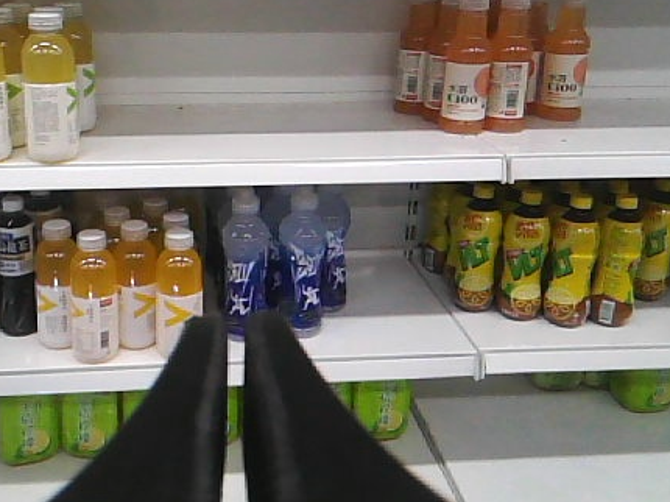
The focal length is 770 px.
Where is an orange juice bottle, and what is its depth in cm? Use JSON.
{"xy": [566, 47], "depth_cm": 117.1}
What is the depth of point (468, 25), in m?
1.103
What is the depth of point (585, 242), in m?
1.140
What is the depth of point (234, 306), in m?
1.133
